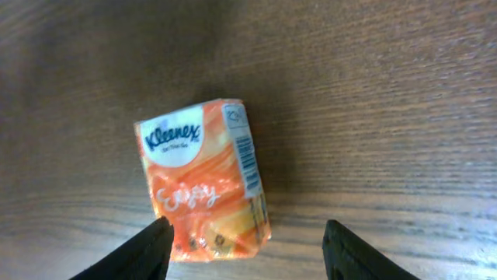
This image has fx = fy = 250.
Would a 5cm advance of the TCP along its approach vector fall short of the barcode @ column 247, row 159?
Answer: no
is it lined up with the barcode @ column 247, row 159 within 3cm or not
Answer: yes
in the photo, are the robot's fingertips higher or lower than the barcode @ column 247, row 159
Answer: lower
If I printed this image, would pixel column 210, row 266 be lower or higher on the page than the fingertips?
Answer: lower
